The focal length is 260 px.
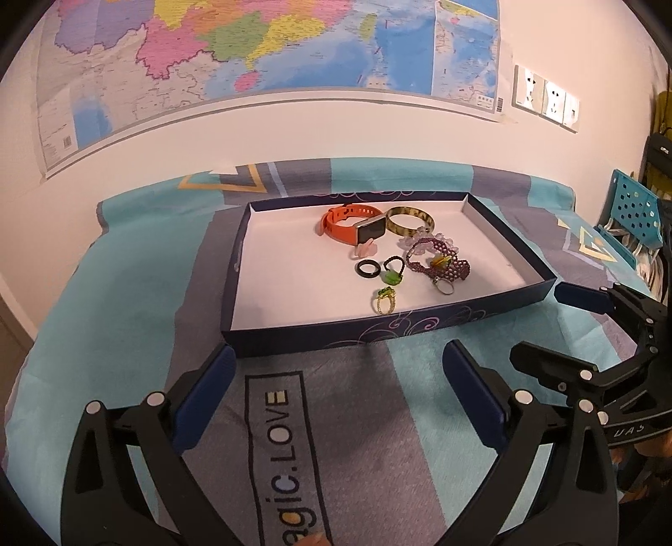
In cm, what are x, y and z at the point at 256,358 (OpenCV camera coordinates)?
(-5.8, 6.1, 16.9)

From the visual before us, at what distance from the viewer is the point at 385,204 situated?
1.034 feet

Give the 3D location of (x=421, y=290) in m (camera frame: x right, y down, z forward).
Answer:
(0.073, 0.017, 0.221)

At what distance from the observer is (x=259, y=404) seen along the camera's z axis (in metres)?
0.14

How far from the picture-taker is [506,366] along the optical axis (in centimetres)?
16.0

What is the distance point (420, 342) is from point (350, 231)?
5.09 inches

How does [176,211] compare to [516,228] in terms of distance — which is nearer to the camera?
[516,228]

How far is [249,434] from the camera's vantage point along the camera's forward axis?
0.415 feet

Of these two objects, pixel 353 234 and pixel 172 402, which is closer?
pixel 172 402

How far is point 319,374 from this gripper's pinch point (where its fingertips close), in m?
0.05

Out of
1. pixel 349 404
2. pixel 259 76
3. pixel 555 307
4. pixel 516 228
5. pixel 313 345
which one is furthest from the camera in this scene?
pixel 516 228

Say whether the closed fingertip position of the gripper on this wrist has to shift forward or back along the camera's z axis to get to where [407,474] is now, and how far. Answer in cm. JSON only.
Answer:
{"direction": "back", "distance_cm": 2.1}

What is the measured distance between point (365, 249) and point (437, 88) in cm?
30.2

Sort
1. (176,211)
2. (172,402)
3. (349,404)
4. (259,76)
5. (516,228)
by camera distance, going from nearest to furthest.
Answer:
(172,402) < (349,404) < (259,76) < (516,228) < (176,211)

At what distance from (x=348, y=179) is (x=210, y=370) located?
34.7 cm

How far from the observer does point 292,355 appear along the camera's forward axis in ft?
0.56

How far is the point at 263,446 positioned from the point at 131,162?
45.6 centimetres

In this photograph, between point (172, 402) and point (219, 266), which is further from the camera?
point (219, 266)

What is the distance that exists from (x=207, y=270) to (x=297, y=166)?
208mm

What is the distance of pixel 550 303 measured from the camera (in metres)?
0.20

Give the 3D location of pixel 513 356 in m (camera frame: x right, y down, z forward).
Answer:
(0.098, 0.048, 0.115)

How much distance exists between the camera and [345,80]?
296 millimetres

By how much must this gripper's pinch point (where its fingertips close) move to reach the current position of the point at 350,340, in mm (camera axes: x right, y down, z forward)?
(8, 13, 42)

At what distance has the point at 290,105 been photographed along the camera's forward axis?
0.31 m

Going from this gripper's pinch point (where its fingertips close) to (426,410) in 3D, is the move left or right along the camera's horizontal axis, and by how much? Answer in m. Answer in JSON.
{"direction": "right", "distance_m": 0.056}

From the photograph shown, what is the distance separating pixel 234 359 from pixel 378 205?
26.0 cm

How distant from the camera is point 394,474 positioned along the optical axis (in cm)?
11.0
